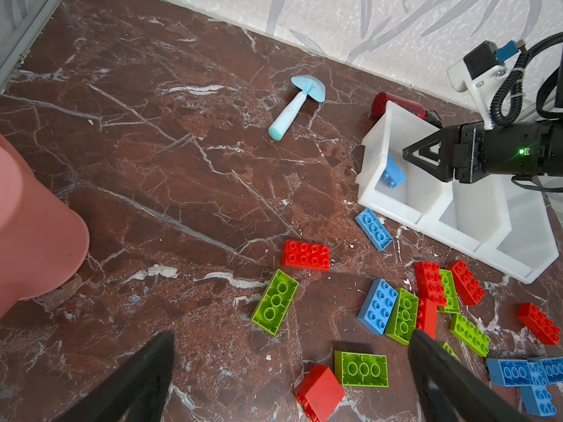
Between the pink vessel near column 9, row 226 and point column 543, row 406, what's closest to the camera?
pink vessel near column 9, row 226
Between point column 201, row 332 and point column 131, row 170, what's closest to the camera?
point column 201, row 332
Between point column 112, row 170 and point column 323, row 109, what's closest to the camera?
point column 112, row 170
